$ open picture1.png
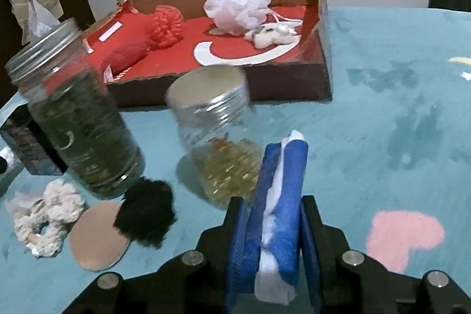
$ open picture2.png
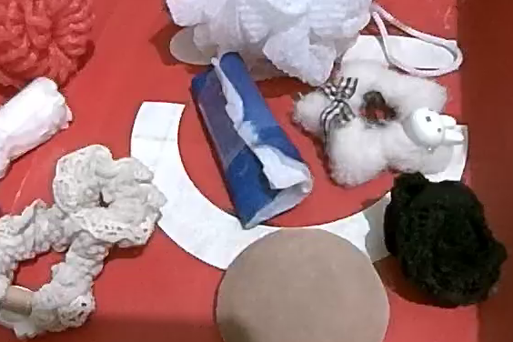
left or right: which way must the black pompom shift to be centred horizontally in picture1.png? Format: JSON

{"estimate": "right"}

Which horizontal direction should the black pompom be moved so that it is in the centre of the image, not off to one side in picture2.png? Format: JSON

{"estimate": "left"}

